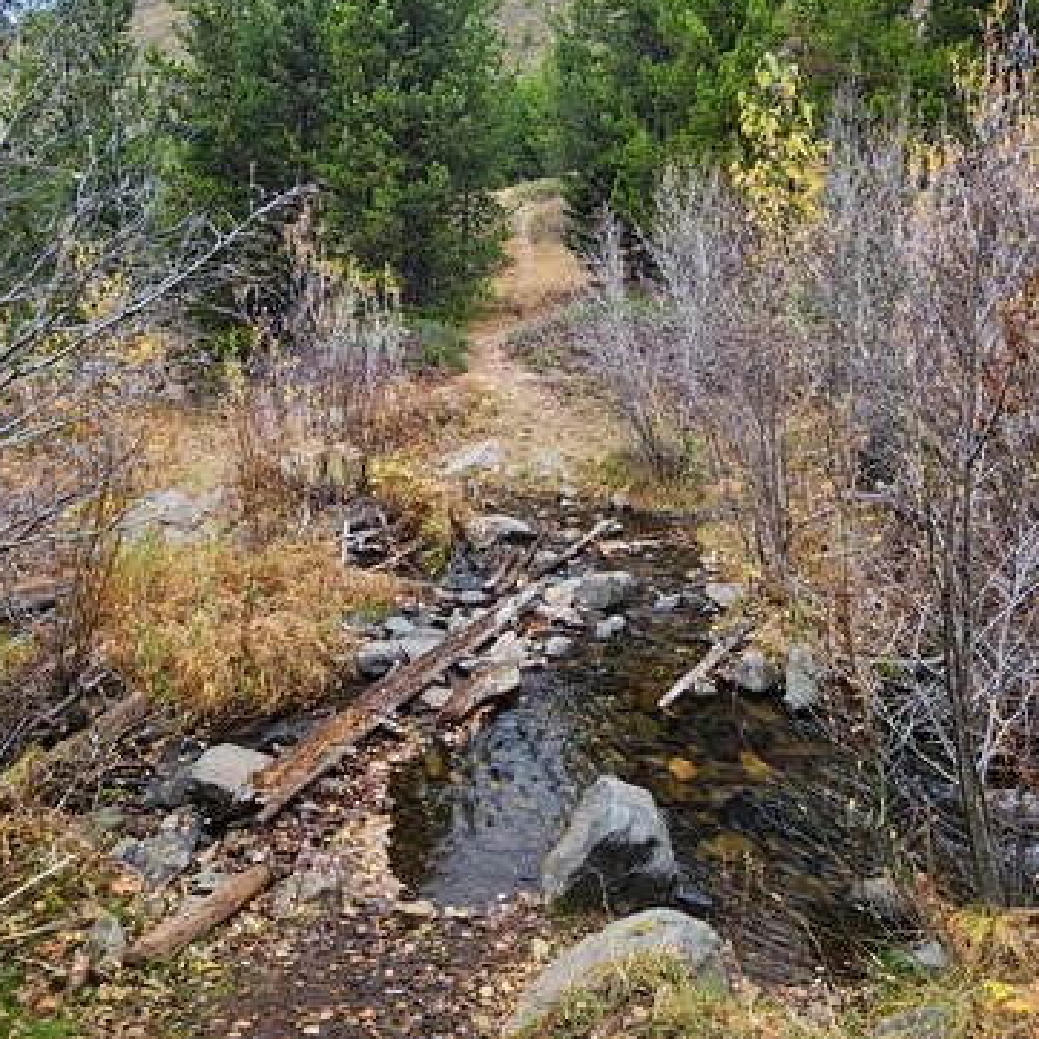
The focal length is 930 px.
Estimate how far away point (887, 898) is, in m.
3.736
